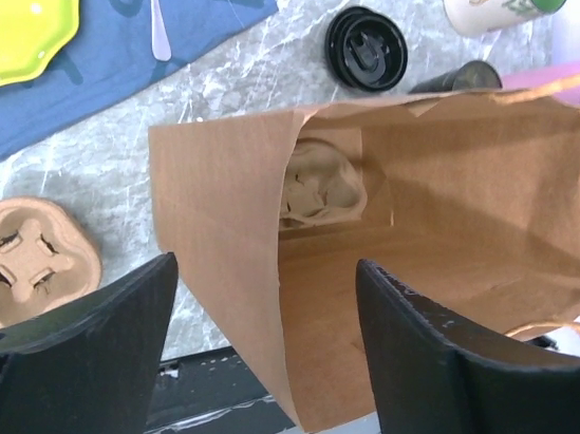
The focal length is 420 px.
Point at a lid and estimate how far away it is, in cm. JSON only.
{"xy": [366, 50], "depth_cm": 47.9}
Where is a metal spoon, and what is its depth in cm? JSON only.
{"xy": [160, 39], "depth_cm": 39.9}
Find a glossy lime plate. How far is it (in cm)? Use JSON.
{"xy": [12, 11], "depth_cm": 33.8}
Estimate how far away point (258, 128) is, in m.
0.167
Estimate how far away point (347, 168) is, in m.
0.464
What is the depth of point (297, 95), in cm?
47.5
